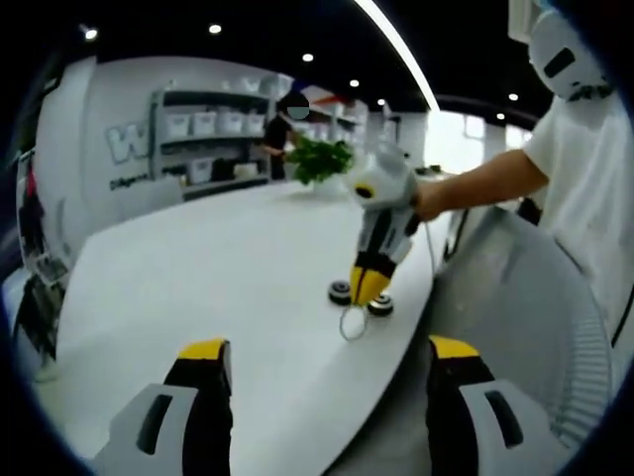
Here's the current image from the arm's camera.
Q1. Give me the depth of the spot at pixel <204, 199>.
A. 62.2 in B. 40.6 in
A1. B.

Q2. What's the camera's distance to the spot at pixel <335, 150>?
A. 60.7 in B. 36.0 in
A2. B.

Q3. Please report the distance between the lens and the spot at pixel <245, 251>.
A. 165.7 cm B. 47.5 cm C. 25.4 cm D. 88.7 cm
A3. B.

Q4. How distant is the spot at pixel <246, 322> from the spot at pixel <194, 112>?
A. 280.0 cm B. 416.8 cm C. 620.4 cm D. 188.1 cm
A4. A.

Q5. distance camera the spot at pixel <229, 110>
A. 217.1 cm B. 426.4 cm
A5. A.

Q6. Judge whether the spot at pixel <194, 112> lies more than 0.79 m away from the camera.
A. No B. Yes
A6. B.

